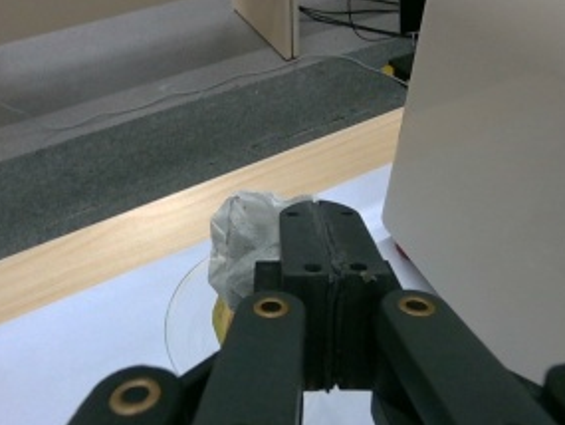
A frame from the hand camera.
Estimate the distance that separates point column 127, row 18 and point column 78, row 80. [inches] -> 20.2 inches
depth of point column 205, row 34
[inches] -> 72.6 inches
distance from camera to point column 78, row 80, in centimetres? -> 163.5 centimetres
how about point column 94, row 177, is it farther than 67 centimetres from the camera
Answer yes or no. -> yes
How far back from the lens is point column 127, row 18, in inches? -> 77.3 inches
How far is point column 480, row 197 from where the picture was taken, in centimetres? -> 18.5 centimetres
